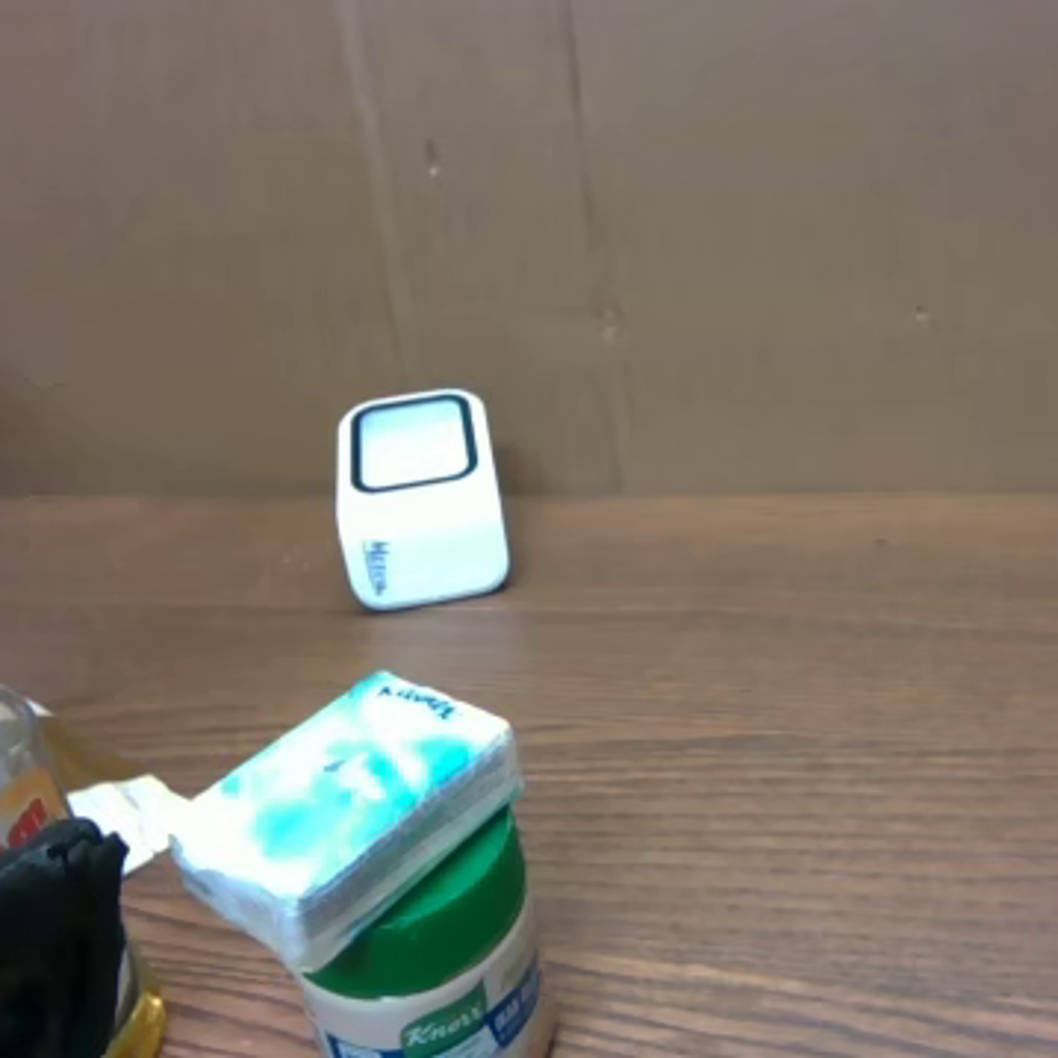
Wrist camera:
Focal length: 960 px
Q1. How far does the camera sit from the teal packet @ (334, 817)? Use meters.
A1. 0.221 m

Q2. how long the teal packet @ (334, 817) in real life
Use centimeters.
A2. 7.5 cm

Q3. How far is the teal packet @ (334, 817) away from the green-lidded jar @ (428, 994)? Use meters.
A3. 0.053 m

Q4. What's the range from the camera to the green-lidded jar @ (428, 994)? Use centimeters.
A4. 23.4 cm

